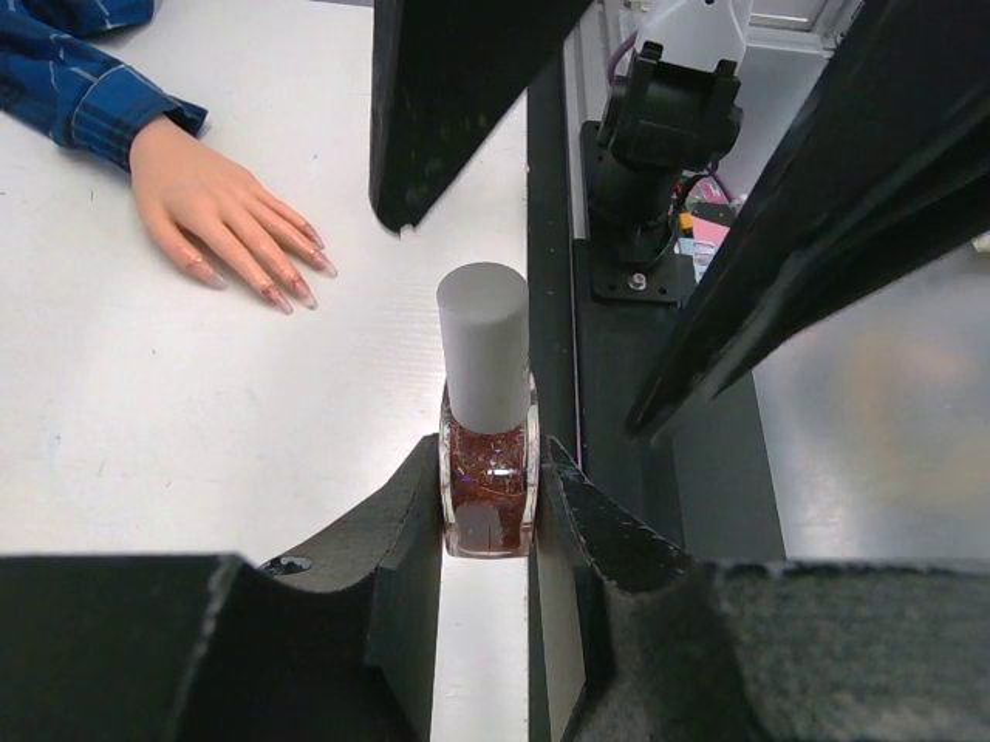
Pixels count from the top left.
Suppose the gripper picks items starting from the bottom of the frame and working up. Which of the black strip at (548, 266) or the small polish bottle at (489, 421) does it pick second? Answer: the black strip
In a depth map from this camera where larger values mean farther, would the small polish bottle at (489, 421) have a larger value than the black strip? Answer: no
